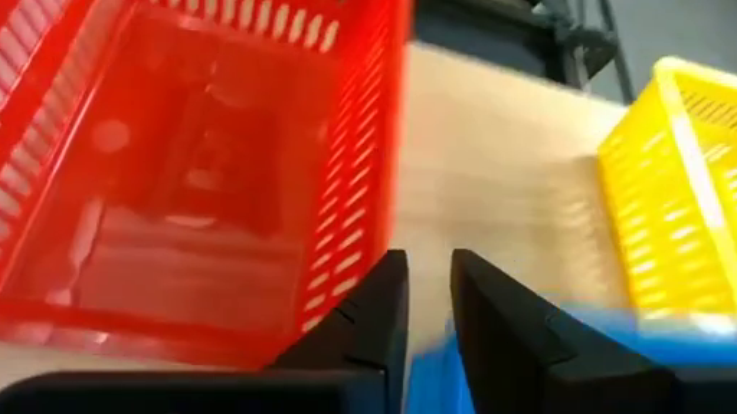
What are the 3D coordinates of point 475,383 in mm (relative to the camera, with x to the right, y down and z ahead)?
(20, 33, 88)

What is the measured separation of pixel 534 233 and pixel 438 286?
56 millimetres

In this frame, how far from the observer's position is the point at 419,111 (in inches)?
8.65

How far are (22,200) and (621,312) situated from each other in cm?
23.6

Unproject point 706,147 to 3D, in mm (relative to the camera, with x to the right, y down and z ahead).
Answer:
(190, -34, 251)

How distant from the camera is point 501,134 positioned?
0.230 metres

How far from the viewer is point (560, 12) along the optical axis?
1.625 feet

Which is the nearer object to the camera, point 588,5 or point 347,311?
point 347,311

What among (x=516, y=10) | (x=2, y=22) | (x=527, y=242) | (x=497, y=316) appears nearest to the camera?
(x=497, y=316)

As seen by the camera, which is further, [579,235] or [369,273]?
[579,235]

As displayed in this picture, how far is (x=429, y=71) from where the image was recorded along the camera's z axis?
233 millimetres

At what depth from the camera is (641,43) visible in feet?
6.194

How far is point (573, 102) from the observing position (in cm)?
25.6

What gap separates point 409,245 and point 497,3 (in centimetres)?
38.8

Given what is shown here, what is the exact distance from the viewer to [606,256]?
8.51 inches

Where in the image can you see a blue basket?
(435, 373)

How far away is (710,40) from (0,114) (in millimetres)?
2681

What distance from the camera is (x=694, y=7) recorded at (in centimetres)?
215.9
